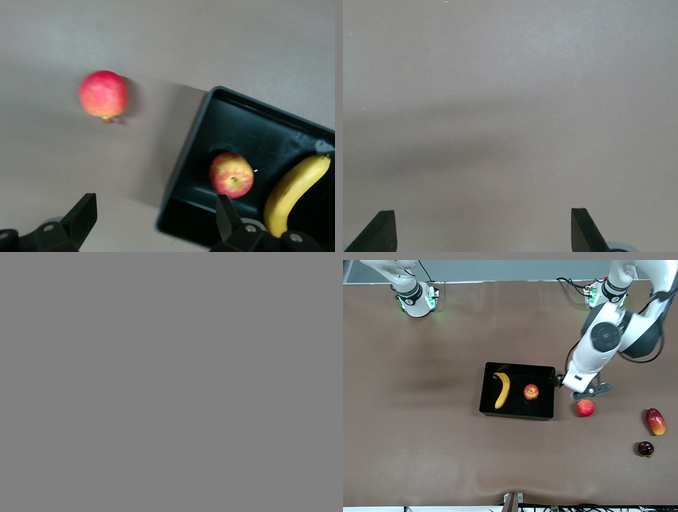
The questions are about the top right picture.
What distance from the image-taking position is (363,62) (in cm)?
59.5

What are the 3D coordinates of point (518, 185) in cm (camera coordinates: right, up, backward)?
(1.8, -12.5, -64.4)

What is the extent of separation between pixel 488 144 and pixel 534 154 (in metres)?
0.100

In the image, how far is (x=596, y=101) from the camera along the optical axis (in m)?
0.603

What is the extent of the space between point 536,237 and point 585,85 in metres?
0.345

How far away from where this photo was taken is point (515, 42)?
22.86 inches

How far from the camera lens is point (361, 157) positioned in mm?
639

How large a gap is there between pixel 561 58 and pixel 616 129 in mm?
183

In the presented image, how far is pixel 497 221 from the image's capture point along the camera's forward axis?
663 mm

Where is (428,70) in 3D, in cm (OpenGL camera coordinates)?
(-16.8, 11.3, -59.6)

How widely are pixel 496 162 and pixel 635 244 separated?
0.353m

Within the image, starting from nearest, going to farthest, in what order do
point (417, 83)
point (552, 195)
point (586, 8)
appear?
point (586, 8) → point (417, 83) → point (552, 195)

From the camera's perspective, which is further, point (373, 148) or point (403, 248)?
point (403, 248)

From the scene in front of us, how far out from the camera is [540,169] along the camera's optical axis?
2.085ft

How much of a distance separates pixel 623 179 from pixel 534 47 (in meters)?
0.331

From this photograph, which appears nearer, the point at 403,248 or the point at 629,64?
the point at 629,64

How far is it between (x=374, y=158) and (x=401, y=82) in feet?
0.580

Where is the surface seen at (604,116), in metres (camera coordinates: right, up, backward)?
(0.190, 0.019, -0.609)

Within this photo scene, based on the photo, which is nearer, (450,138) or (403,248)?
(450,138)

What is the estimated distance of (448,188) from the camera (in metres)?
0.650

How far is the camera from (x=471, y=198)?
0.653 metres

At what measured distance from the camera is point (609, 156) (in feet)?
2.056

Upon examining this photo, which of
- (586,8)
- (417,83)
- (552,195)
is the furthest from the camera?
(552,195)
